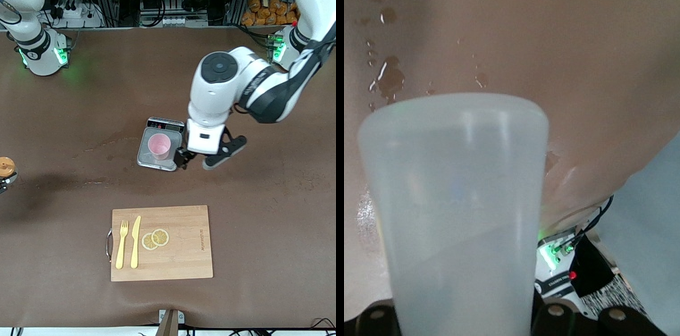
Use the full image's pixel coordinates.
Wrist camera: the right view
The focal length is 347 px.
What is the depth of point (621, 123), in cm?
66.8
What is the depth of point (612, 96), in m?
0.556
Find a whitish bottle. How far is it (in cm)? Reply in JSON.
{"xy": [453, 231], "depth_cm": 11.4}
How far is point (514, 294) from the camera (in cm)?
12.3
